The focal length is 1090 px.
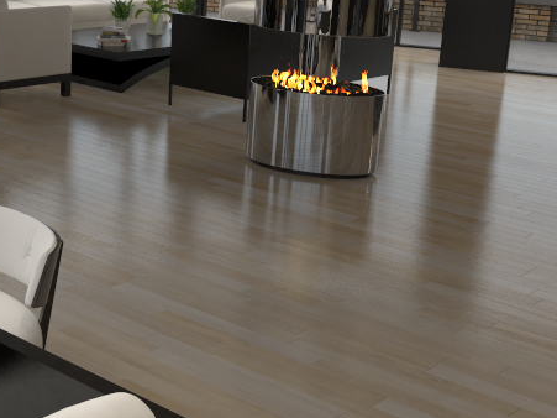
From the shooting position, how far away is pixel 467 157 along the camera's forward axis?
25.4 ft

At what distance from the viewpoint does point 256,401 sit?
3.89 meters

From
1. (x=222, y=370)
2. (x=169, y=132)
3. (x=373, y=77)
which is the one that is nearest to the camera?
(x=222, y=370)

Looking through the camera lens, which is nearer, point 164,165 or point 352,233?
point 352,233

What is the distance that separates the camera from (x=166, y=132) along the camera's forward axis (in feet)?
25.8

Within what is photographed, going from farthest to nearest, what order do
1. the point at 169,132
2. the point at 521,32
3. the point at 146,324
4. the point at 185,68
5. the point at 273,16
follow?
the point at 521,32, the point at 185,68, the point at 169,132, the point at 273,16, the point at 146,324

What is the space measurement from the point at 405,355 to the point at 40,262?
1.73m

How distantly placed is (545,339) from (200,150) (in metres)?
3.34

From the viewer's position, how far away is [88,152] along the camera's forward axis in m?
7.16

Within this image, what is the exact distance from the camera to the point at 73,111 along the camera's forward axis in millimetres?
8356

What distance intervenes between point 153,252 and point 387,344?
1392 millimetres

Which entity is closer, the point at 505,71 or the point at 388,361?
the point at 388,361

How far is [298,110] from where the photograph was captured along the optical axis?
6.83 meters

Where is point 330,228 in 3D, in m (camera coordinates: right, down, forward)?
(0.27, 0.10, 5.93)

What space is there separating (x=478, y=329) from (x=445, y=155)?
3.19m

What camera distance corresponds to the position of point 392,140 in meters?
8.11

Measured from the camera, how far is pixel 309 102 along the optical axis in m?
6.80

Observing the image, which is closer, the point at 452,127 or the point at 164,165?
the point at 164,165

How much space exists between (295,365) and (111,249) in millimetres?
1487

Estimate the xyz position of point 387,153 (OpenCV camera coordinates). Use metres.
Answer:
(0.74, -0.38, 7.68)

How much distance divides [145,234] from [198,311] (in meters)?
1.05

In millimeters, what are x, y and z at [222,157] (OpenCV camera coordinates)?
(-373, -342, 7271)

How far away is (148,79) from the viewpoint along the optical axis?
9.89 metres
